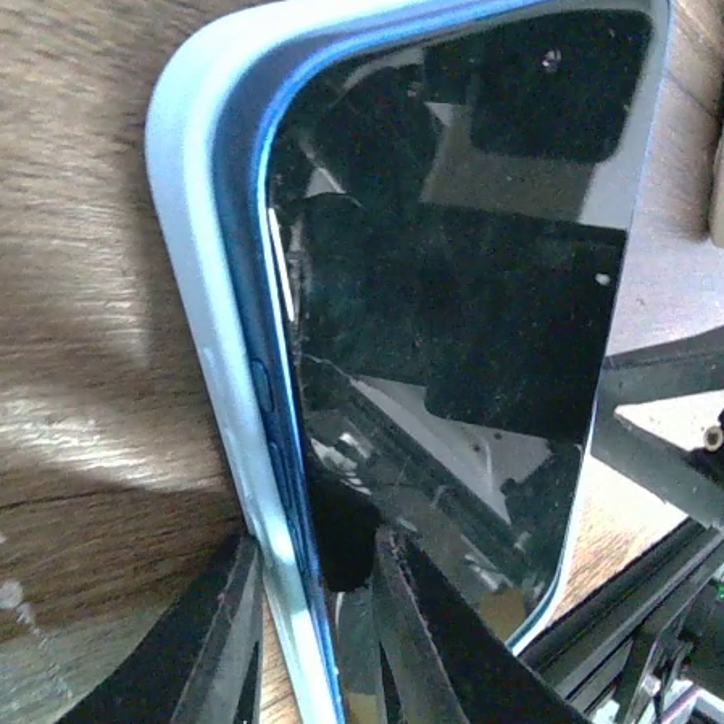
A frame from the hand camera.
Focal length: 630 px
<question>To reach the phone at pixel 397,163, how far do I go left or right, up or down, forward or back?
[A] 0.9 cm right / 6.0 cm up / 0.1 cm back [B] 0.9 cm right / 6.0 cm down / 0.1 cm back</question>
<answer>A</answer>
